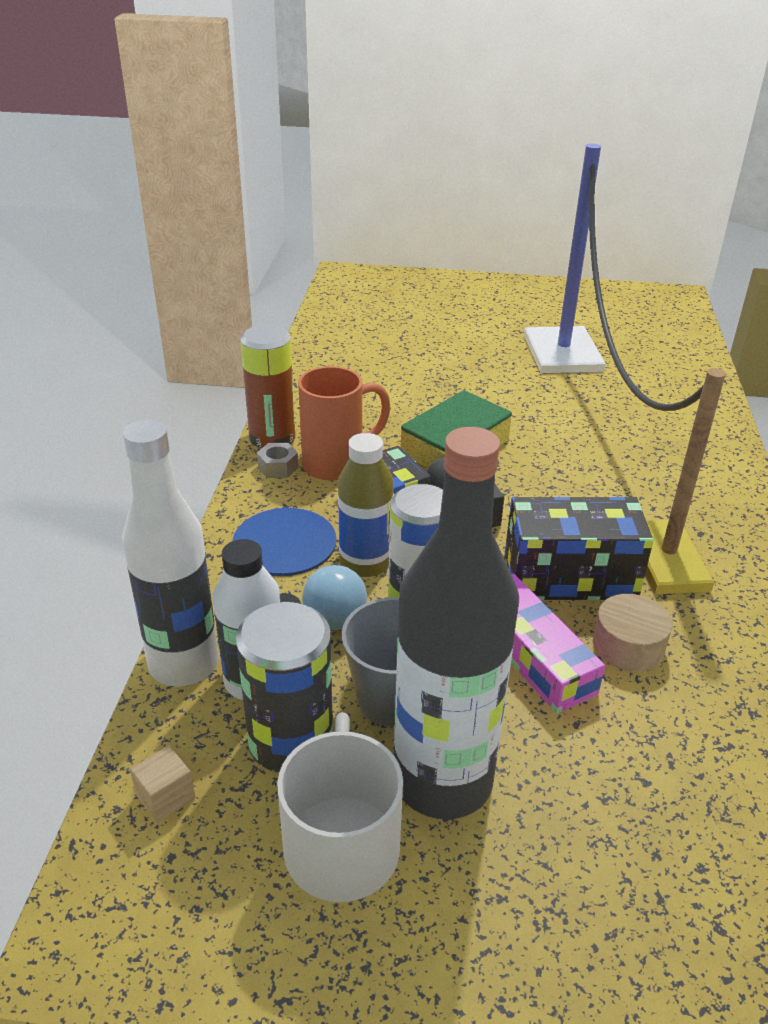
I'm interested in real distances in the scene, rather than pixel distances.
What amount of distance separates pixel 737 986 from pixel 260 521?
574 mm

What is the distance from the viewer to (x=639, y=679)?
2.542ft

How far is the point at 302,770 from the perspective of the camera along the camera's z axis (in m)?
0.634

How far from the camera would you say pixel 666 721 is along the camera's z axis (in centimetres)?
74.0

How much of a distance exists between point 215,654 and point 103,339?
2436 mm

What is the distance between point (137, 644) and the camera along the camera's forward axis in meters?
1.904

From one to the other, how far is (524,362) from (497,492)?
0.354 meters

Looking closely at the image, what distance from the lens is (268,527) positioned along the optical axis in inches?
36.37

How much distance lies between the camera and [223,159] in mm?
2339

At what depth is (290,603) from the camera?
0.665m

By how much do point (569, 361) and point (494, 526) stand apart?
1.158ft

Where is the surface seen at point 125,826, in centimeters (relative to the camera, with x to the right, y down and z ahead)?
(-18.5, 22.5, 65.6)

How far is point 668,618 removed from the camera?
2.578ft

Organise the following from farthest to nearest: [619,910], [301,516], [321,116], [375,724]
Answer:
[321,116] → [301,516] → [375,724] → [619,910]

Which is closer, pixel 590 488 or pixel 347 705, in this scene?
pixel 347 705

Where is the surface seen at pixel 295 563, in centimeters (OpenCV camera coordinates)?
(-8.5, 4.9, 88.0)

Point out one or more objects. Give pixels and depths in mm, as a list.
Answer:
- can (284, 679): 626 mm
- bottle (166, 564): 681 mm

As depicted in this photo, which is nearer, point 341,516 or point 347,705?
point 347,705
